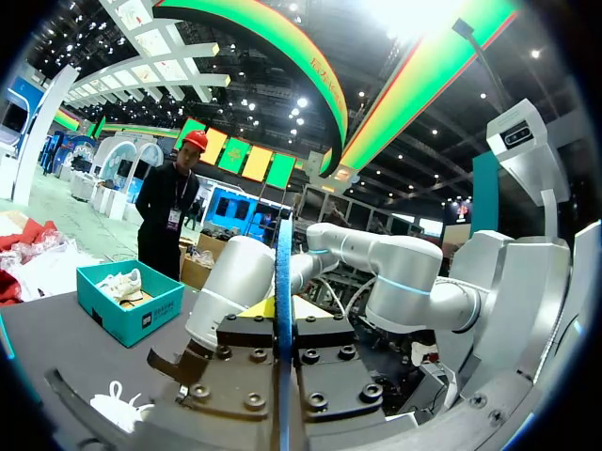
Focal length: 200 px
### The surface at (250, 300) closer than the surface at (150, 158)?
yes

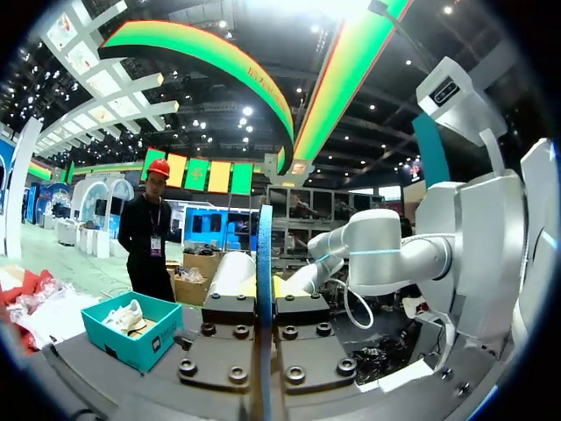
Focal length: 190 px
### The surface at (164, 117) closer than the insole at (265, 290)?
no

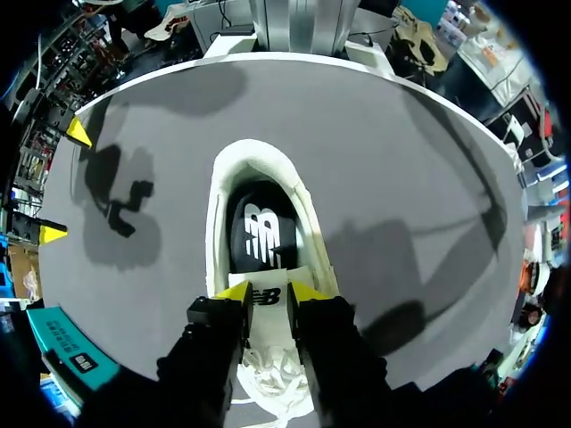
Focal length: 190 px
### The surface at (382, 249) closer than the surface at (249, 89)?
yes

